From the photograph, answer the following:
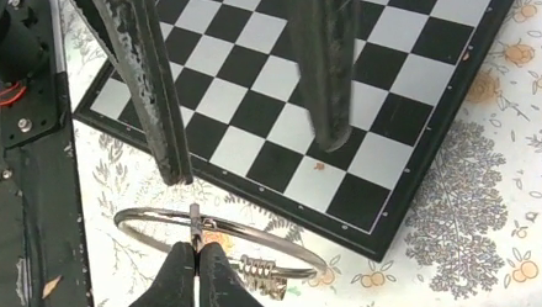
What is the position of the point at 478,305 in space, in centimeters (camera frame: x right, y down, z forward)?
(13.7, 10.1, 36.8)

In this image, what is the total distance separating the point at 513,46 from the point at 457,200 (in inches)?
5.15

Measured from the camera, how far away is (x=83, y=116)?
0.497m

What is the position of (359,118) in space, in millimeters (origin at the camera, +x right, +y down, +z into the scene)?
(65, -26, 421)

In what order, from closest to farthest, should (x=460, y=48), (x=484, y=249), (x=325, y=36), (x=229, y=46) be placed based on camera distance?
1. (x=325, y=36)
2. (x=484, y=249)
3. (x=460, y=48)
4. (x=229, y=46)

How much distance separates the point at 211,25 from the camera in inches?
19.57

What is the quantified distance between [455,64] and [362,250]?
157 mm

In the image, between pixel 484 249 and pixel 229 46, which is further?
pixel 229 46

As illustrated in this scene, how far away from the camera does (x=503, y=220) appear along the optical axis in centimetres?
38.6

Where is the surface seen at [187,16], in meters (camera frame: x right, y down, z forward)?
(-0.080, -0.129, 0.510)

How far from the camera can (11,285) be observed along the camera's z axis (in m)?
0.461

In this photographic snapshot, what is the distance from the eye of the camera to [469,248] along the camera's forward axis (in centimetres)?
38.4

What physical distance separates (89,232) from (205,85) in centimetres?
16.9

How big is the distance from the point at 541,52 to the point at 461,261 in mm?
171

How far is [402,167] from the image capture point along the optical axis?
1.304 feet

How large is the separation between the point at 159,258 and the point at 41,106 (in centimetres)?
22.3

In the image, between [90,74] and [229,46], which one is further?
[90,74]

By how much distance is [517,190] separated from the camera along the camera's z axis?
1.286 feet

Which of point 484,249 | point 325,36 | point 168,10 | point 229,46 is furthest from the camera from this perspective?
point 168,10

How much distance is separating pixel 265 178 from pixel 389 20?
16.2cm

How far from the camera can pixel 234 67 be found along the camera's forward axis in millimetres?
471

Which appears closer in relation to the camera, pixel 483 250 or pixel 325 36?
pixel 325 36

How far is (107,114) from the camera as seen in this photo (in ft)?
1.606
